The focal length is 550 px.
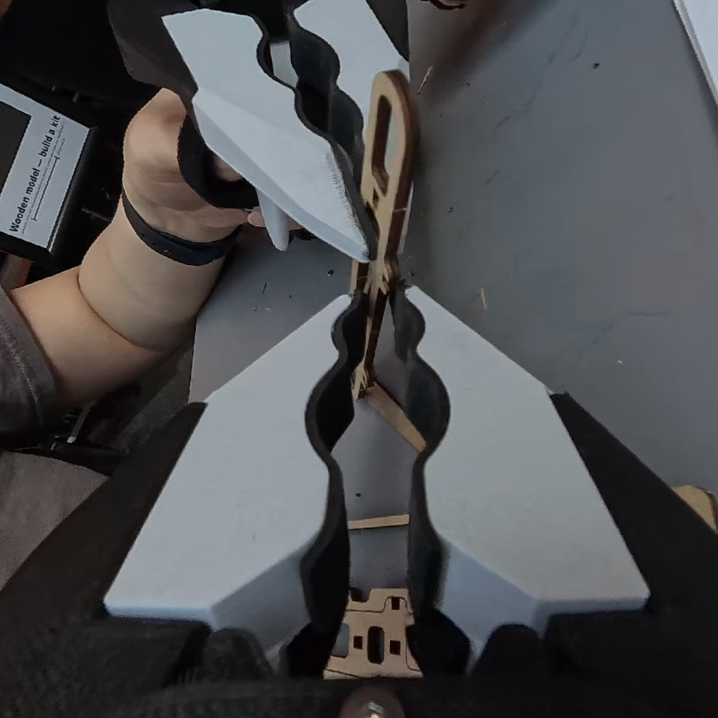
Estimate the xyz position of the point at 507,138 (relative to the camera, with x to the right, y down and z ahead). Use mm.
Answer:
(53, -78, 188)

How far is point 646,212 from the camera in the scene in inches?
5.40

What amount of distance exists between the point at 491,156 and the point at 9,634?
186mm

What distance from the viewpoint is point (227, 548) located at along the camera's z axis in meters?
0.072

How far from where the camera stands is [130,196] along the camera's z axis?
0.263 metres

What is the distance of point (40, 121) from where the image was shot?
2.584 feet

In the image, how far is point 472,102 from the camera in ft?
0.690

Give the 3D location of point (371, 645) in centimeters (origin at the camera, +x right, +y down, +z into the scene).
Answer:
(0.5, 8.4, 16.6)

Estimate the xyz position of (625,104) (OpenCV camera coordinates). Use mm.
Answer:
(78, -74, 152)

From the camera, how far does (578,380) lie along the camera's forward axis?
139 mm

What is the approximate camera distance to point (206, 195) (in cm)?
18.7

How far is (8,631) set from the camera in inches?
2.55

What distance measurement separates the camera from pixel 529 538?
0.234ft
